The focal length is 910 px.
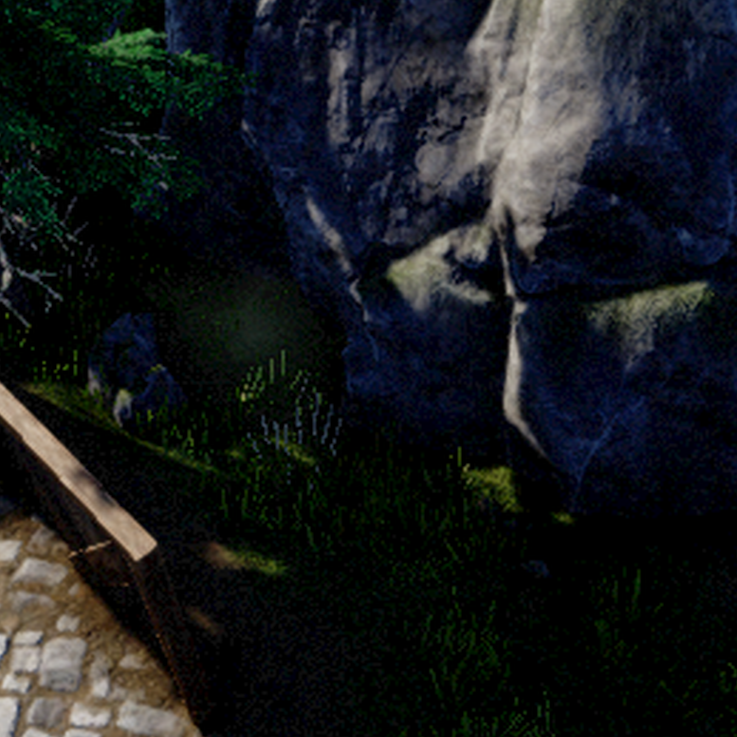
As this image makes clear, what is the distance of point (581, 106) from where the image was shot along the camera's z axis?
26.4 ft

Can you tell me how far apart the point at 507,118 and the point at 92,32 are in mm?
5981

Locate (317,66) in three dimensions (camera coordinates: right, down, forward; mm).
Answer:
(-560, -3364, 9616)

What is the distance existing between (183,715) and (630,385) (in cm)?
470

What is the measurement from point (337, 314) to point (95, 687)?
5.10 metres

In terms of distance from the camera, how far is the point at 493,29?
855cm

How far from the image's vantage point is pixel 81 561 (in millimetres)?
7381

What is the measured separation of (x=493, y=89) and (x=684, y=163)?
6.61ft

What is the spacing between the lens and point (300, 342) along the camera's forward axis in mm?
11796

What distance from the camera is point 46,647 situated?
7.21 meters

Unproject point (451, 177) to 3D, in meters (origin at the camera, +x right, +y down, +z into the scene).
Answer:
(0.86, -2.02, 9.22)

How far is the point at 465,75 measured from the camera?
8.91 metres

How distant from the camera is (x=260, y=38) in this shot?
9729 mm

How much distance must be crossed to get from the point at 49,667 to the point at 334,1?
672 centimetres

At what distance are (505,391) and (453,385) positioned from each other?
23.0 inches

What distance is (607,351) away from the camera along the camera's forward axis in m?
8.71

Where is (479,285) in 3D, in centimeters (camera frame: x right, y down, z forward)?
(114, -91, 937)

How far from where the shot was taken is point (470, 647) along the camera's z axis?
784cm
